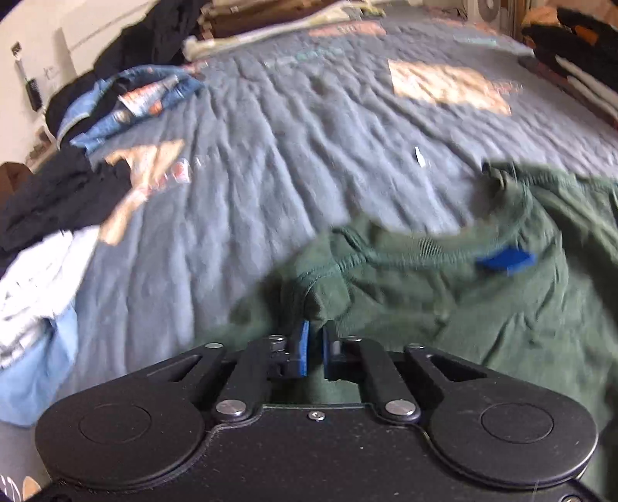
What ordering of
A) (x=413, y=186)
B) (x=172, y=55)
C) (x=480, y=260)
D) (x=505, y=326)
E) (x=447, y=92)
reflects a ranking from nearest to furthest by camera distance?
(x=505, y=326) → (x=480, y=260) → (x=413, y=186) → (x=447, y=92) → (x=172, y=55)

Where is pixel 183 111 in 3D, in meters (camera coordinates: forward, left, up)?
(0.428, 0.236, 0.256)

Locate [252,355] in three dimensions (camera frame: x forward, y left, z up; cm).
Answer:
(9.0, 2.1, -3.3)

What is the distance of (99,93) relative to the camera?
0.486m

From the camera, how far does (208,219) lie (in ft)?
0.798

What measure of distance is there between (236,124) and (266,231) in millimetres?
215

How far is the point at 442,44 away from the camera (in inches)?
20.59

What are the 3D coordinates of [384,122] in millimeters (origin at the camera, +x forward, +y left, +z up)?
(309, -81, 157)

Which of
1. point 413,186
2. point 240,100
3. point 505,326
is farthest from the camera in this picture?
point 240,100

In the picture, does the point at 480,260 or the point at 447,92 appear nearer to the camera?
the point at 480,260

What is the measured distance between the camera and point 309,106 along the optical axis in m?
0.354

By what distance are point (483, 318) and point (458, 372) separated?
89 mm

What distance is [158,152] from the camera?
0.351 meters

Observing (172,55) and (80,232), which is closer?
(80,232)

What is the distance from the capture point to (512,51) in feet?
1.707

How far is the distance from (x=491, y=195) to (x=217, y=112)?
39.3 centimetres

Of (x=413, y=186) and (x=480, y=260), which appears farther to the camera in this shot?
(x=413, y=186)

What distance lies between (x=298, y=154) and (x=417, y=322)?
20.7 cm

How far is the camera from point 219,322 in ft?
0.599

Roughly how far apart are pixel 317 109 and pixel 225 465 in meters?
0.385

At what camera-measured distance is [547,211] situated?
0.636ft

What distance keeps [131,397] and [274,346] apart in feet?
0.182

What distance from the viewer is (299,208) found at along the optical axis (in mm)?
237
